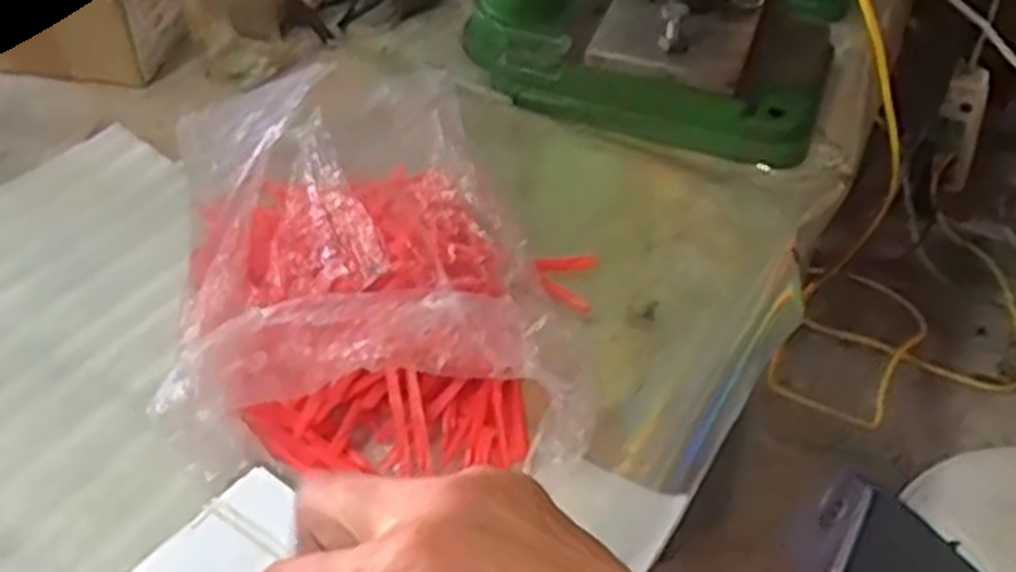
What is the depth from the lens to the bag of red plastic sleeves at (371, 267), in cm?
43.5
